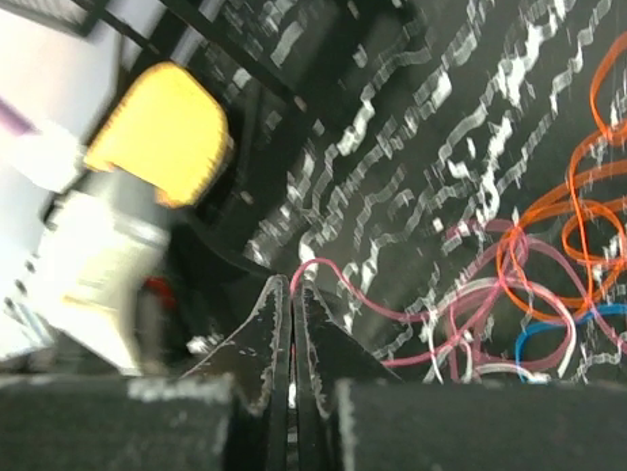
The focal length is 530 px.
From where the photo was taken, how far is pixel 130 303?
0.701 ft

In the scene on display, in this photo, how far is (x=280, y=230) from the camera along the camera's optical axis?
51.0 cm

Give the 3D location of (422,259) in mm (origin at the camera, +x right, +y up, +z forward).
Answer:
(87, -19, 428)

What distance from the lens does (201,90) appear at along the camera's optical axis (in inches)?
21.33

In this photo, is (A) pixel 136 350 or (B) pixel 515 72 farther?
(B) pixel 515 72

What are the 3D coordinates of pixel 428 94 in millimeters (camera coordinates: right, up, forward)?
(100, 124, 465)

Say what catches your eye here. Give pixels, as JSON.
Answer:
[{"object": "pink cable", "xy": [363, 296]}]

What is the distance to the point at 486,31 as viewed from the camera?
45.1 centimetres

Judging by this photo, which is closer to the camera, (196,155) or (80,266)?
(80,266)

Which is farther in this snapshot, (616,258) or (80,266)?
(616,258)

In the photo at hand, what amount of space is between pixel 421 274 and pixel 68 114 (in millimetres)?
494

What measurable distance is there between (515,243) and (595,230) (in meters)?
0.053

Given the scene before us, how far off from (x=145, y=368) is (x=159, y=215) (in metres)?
0.062

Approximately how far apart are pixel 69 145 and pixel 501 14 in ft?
1.251

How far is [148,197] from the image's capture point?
205 millimetres

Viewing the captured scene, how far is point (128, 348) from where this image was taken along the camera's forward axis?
0.209 m

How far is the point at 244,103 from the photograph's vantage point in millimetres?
581

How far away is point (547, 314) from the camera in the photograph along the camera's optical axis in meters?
0.371
